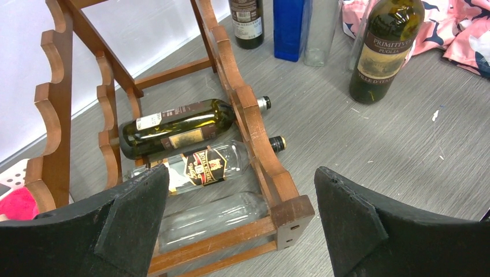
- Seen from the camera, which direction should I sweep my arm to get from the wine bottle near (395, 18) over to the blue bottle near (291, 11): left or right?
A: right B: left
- B
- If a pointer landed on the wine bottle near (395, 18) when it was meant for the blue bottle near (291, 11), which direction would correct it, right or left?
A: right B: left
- B
